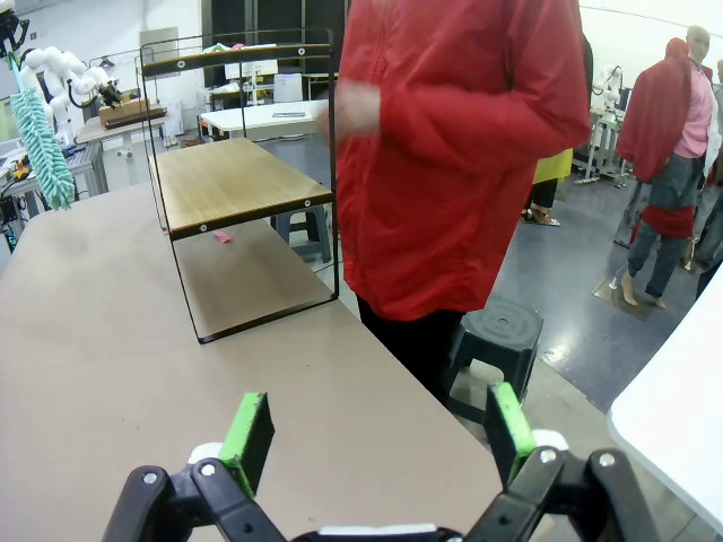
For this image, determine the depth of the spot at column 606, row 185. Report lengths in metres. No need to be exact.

About 4.00 meters from the camera.

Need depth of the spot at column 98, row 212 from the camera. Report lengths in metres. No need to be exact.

The camera is 0.87 meters from the spot at column 98, row 212.

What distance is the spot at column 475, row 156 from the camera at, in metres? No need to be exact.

Its depth is about 0.49 meters.

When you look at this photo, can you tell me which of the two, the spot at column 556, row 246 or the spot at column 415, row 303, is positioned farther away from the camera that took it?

Looks like the spot at column 556, row 246.

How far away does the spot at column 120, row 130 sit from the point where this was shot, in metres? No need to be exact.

Maybe 1.84 meters.

